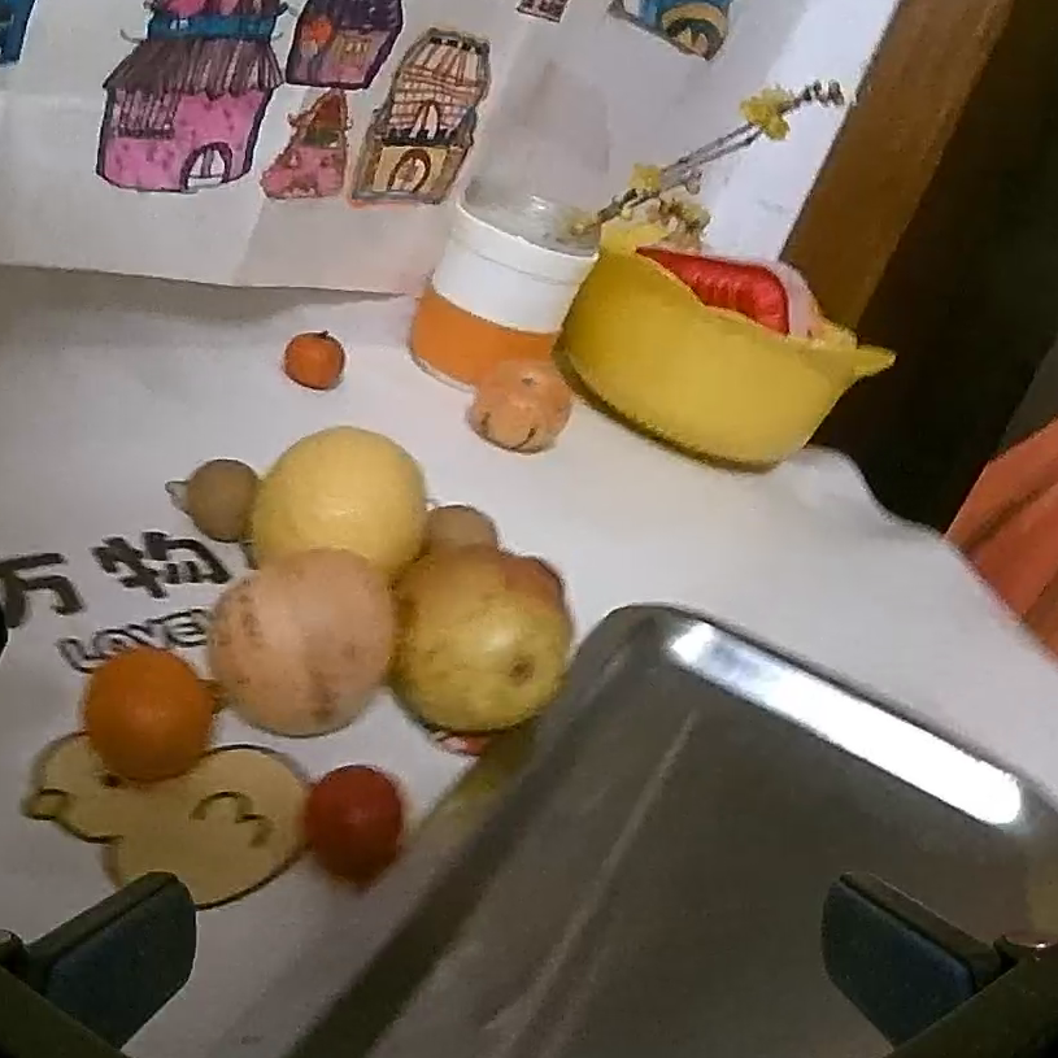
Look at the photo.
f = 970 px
For a two-finger grasp, how wide is the red cherry tomato at <356, 805>? Answer in mm. 23 mm or so.
Given the metal tray and the yellow bowl, return the one farther from the camera. It would be the yellow bowl.
I need to know which of the yellow lemon at <342, 488> and the red cherry tomato at <356, 805> is farther from the camera. The yellow lemon lies farther out.
What's the as-the-crow-flies distance from the red cherry tomato at <356, 805> to the metal tray at <595, 957>? Answer in mm. Approximately 69 mm.
